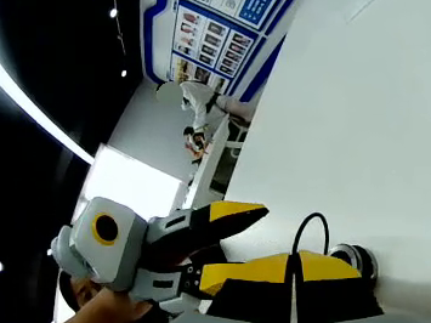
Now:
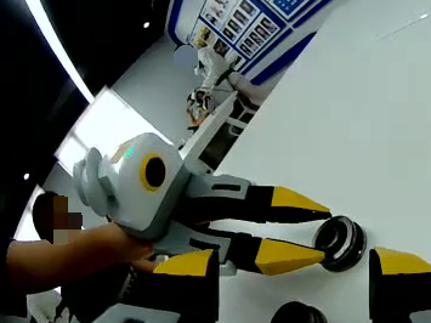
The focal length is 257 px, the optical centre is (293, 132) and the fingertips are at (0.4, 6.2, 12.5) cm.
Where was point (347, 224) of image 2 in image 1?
[347, 250]
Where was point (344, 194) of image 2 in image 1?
[342, 209]
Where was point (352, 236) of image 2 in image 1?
[355, 261]
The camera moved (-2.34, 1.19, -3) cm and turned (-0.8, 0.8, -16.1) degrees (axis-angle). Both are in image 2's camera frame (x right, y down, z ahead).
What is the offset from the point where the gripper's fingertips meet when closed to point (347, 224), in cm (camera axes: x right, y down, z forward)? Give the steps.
Match in image 1: (347, 250)
Lens distortion: too large to triangulate
Depth by eye: about 17.7 cm
Right of the camera: about 4.0 cm
Down from the camera: about 6.7 cm
From the fingertips = (right, down, depth) - fingertips = (4.0, 6.7, 17.7) - (0.4, 6.2, 12.5) = (3.6, 0.5, 5.2) cm
Is that point where the fingertips would close? no
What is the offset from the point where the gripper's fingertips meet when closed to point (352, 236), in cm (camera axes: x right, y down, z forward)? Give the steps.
Match in image 1: (355, 261)
Lens distortion: too large to triangulate
Depth by eye: about 16.7 cm
Right of the camera: about 4.1 cm
Down from the camera: about 7.3 cm
From the fingertips = (right, down, depth) - fingertips = (4.1, 7.3, 16.7) - (0.4, 6.2, 12.5) = (3.7, 1.1, 4.2) cm
Is that point where the fingertips would close? no
